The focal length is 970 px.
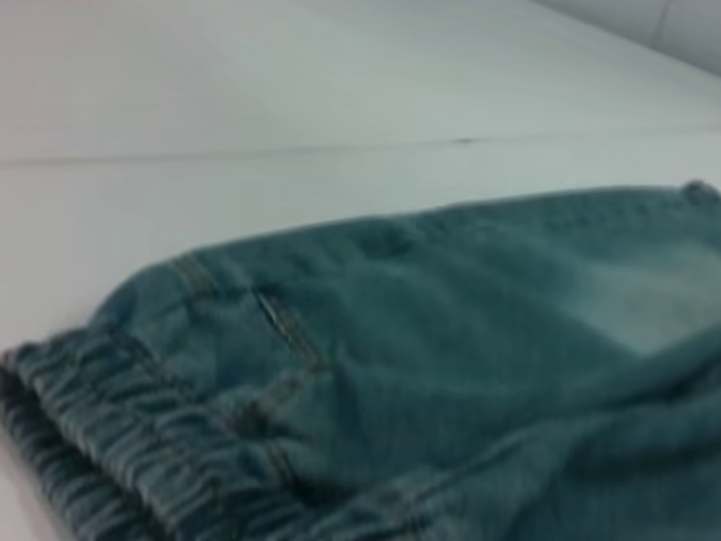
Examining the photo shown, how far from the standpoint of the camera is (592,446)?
0.348 m

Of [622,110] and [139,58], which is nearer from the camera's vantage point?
[139,58]

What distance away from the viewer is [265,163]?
0.563m

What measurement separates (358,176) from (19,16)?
0.314 meters

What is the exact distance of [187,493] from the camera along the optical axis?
283 mm

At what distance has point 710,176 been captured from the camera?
2.386 feet

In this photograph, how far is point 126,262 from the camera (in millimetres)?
426

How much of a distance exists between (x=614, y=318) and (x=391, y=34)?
1.725ft

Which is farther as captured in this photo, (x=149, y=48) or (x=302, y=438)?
(x=149, y=48)

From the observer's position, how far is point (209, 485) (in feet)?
0.941

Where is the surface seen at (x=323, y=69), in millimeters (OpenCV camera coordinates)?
(-29, -158, 763)

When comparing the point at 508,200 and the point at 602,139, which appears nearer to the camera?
the point at 508,200

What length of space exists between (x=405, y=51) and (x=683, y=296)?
442mm

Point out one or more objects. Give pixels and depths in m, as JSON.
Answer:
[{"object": "gathered waist", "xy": [176, 481], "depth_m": 0.286}]

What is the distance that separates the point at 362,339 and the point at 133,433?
12.4 centimetres

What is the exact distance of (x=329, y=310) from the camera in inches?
16.29

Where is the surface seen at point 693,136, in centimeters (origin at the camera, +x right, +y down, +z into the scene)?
(27.8, -11.3, 82.0)

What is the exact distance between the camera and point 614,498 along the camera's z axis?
0.335 m
